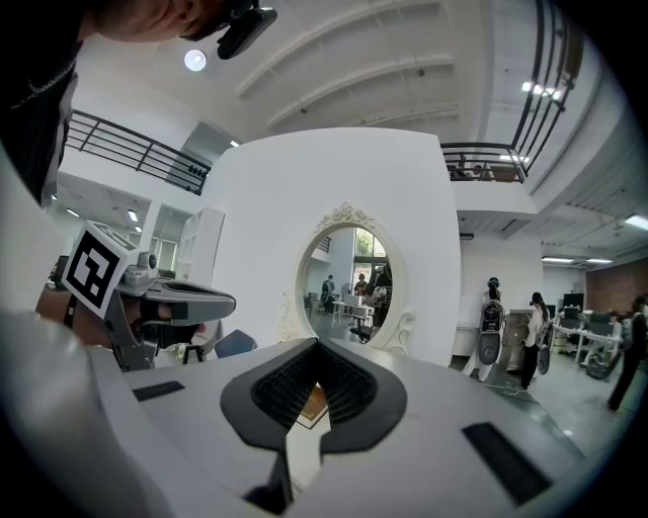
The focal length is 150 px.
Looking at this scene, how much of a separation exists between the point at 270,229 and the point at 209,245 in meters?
0.96

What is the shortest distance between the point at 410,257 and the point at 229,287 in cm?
133.7

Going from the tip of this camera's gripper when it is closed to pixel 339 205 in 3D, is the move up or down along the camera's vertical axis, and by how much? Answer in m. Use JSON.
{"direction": "up", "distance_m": 0.329}

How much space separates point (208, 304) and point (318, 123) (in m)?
5.55

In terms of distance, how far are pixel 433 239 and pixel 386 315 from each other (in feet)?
1.13

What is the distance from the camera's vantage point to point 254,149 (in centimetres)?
156.0

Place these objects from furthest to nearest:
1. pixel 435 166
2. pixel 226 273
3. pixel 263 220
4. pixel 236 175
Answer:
pixel 236 175, pixel 226 273, pixel 263 220, pixel 435 166

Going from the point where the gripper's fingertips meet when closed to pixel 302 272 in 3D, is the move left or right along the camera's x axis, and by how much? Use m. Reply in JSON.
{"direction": "left", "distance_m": 0.097}

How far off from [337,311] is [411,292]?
0.32 meters

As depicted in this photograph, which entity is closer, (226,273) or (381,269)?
(381,269)

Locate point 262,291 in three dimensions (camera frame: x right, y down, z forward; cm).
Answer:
(-38.5, 19.4, 93.6)

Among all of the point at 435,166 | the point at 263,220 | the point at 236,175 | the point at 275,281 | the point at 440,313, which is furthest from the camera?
the point at 236,175

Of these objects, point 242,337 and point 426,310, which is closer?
point 426,310

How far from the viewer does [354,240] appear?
2.199 feet

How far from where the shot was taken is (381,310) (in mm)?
560

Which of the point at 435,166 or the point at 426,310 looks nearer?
the point at 426,310

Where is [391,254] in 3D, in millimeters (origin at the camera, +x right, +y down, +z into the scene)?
(260, -28, 550)

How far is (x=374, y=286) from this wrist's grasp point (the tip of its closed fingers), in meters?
0.54

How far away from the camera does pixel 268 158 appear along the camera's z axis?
1276 millimetres

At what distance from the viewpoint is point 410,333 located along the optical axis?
48.3cm

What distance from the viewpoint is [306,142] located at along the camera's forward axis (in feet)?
3.33

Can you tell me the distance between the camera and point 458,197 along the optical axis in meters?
1.56

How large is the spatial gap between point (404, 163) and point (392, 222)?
322 millimetres

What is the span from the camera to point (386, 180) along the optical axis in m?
0.64

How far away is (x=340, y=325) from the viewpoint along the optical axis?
64.6 centimetres

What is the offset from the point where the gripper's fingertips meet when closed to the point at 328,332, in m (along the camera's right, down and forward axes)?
(0.034, 0.274, 0.563)

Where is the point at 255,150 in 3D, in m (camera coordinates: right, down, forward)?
(-0.820, -1.369, 1.538)
